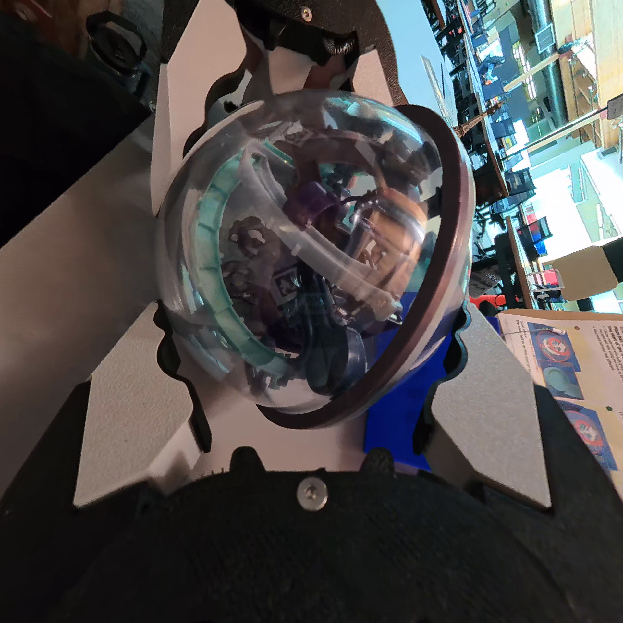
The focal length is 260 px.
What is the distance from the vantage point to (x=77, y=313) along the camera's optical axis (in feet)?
0.455

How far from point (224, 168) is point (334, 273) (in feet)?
0.191

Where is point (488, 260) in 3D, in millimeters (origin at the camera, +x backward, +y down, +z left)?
(-2314, -455, -1564)

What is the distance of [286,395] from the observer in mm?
99

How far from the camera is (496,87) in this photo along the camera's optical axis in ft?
14.410

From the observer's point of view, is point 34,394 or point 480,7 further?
point 480,7

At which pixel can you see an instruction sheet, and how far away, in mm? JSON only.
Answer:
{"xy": [573, 371], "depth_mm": 394}

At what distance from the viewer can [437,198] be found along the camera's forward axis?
88mm

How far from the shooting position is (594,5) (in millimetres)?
3751

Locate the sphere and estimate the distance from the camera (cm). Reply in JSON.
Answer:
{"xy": [303, 269], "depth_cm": 8.9}

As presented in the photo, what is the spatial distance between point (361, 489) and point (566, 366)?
518mm

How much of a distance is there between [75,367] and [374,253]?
0.513 feet

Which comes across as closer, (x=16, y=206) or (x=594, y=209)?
(x=16, y=206)

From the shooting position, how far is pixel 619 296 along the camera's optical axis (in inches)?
165.13

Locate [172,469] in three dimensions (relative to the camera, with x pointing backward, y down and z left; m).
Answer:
(-0.063, 0.038, 0.033)

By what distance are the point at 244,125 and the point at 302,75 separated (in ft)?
0.303

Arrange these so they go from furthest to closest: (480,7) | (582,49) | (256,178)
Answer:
(480,7)
(582,49)
(256,178)

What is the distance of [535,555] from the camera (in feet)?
0.149

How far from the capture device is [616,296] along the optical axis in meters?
4.144
